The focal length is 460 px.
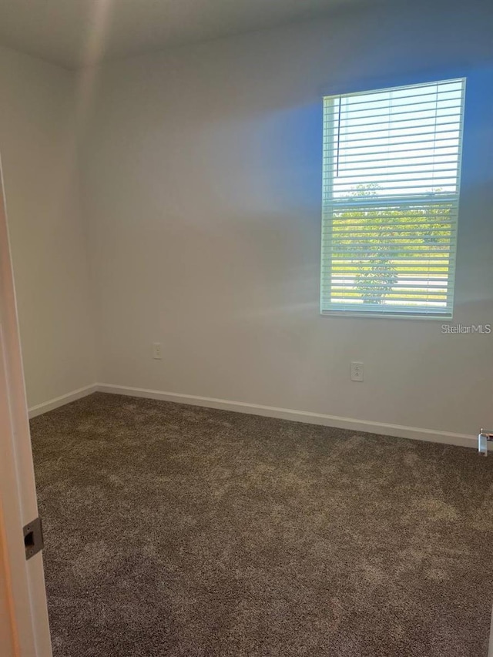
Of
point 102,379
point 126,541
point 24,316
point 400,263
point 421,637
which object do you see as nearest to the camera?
point 421,637

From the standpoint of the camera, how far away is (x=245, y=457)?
2.81m

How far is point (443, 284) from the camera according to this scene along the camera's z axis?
2.80m

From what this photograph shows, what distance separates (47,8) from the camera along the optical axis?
2.61 metres

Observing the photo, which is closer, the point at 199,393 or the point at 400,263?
the point at 400,263

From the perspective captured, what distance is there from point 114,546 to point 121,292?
2253 millimetres

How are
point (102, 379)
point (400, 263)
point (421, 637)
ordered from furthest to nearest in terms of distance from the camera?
point (102, 379) > point (400, 263) > point (421, 637)

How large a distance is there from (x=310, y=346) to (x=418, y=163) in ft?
4.38

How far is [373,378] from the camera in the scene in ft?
10.1

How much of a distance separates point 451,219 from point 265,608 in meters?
2.27

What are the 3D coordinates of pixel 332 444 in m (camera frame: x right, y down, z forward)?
(0.55, 0.75, 2.98)

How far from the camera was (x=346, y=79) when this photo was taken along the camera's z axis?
281 cm

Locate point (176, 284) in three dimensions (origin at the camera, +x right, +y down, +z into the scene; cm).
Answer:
(-54, -34, 358)

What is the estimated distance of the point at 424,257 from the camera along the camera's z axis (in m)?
2.82

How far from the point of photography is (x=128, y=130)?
11.6ft

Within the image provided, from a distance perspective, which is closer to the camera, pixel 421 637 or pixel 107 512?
pixel 421 637

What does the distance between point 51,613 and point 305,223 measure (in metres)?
2.48

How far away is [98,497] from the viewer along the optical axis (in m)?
2.41

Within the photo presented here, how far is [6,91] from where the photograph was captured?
10.3ft

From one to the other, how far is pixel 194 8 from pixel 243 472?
8.80ft

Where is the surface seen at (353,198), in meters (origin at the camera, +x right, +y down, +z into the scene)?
(0.69, -0.83, 2.94)

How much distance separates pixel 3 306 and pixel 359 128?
2753 mm

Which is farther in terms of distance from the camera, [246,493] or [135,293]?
[135,293]
